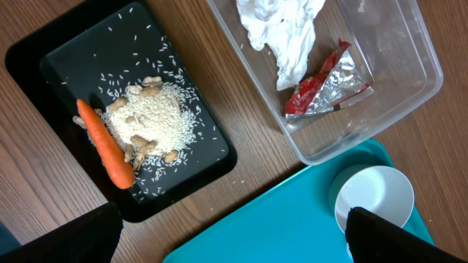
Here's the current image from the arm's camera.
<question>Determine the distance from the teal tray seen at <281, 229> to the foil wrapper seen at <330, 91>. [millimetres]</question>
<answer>about 233 millimetres</answer>
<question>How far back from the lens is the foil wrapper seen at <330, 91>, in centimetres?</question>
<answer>about 31.2 centimetres</answer>
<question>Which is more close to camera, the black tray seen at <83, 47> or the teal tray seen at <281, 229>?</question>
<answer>the black tray</answer>
